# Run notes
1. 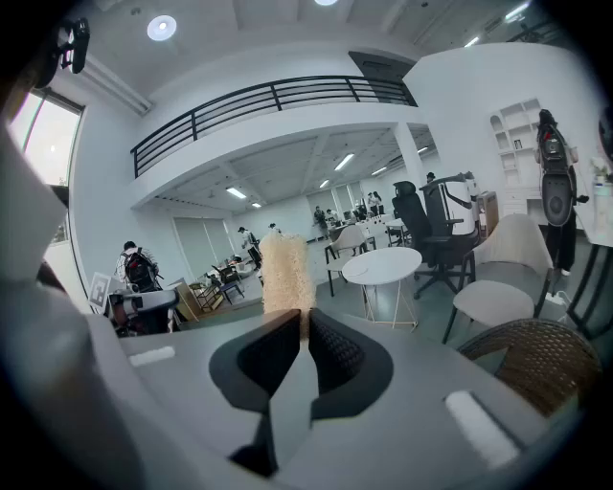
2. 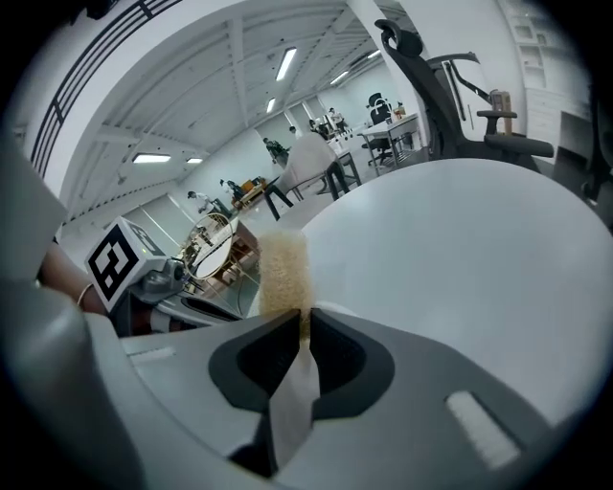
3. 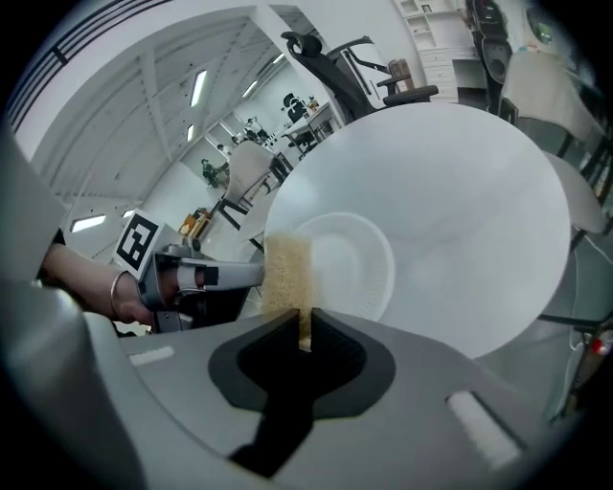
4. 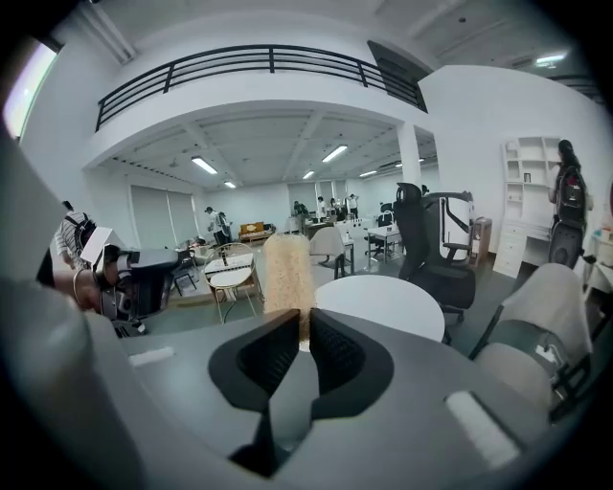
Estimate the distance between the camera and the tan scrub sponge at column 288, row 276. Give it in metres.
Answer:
Depth: 0.11 metres.
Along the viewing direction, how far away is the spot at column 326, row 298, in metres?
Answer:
About 0.58 metres from the camera.
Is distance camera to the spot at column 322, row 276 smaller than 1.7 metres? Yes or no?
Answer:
yes
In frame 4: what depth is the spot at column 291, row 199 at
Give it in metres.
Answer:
Close to 5.49 metres.
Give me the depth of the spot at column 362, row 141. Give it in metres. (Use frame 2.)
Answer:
Roughly 3.63 metres from the viewpoint.
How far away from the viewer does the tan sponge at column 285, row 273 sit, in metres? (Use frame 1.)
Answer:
Roughly 0.12 metres.
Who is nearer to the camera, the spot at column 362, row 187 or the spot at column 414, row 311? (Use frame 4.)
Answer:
The spot at column 414, row 311 is in front.
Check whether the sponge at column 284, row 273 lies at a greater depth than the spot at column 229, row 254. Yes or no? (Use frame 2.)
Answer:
no
